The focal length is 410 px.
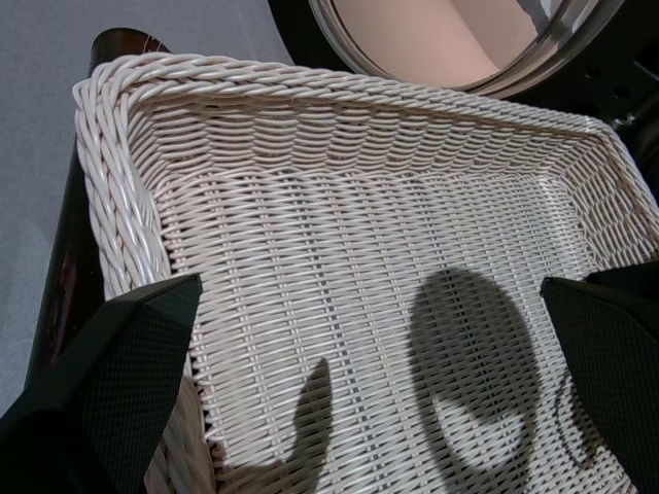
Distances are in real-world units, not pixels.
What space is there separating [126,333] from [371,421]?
0.18 m

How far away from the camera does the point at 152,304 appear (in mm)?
85

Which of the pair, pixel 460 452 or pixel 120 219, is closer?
pixel 120 219

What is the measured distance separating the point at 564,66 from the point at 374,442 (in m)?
0.36

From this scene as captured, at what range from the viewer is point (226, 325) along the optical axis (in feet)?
0.69

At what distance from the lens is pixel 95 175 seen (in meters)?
0.15

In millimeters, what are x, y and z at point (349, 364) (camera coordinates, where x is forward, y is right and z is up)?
(237, 13, -66)

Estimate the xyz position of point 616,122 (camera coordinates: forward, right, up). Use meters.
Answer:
(0.378, 0.274, 0.123)

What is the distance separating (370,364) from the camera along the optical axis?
24.4 centimetres

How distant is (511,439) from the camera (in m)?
0.27

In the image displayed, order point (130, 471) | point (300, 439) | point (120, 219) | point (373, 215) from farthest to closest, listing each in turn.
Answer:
1. point (373, 215)
2. point (300, 439)
3. point (120, 219)
4. point (130, 471)

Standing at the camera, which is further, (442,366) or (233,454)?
(442,366)

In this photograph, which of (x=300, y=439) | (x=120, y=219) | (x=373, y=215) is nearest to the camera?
(x=120, y=219)

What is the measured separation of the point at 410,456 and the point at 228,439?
106mm

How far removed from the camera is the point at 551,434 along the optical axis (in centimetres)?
28.9

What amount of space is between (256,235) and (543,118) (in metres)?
0.25

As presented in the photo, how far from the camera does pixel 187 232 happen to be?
219 millimetres

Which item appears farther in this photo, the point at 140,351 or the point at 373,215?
the point at 373,215

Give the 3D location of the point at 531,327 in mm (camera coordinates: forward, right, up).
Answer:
(318, 162, -60)

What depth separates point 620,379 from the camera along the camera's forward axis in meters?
0.08

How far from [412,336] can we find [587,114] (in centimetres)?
28.8

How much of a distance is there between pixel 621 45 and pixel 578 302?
1.171 ft

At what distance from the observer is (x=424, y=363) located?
10.41 inches
